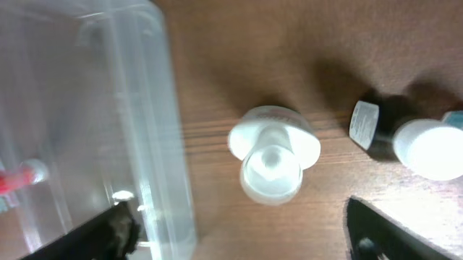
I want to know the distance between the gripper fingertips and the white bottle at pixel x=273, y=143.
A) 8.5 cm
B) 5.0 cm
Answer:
B
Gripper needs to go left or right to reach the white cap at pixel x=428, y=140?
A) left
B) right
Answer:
B
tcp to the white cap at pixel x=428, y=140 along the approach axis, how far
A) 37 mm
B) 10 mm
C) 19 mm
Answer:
A
